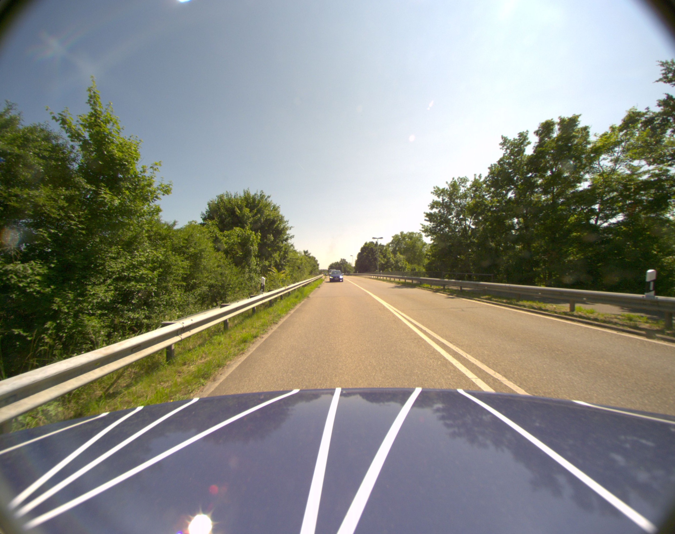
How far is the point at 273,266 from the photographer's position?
1776 centimetres

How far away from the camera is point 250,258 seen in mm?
11959

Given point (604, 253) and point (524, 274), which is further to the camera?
point (524, 274)

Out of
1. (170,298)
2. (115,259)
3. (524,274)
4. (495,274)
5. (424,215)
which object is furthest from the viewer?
(424,215)

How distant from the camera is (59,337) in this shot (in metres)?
3.58

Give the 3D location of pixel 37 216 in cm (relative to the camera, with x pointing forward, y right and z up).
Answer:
(322, -410, 72)

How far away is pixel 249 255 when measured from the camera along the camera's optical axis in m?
11.9

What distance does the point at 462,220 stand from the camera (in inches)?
882

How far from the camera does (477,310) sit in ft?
30.6

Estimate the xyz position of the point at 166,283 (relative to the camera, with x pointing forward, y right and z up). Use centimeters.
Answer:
(561, -408, -34)

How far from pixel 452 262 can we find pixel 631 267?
12.1 metres

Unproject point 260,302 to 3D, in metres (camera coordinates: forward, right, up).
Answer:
(7.39, -2.43, -1.02)

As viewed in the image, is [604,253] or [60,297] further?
[604,253]

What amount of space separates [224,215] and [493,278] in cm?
1804

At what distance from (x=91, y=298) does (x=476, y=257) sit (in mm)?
22664

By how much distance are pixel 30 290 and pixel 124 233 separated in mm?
1468

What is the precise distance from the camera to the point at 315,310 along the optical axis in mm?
9811

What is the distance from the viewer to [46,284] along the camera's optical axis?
3506mm

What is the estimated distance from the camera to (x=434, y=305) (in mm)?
10859

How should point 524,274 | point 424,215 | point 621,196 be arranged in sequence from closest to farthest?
point 621,196
point 524,274
point 424,215

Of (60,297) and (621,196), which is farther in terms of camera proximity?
(621,196)

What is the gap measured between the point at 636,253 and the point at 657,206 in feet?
7.55

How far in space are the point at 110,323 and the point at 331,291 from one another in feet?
44.5
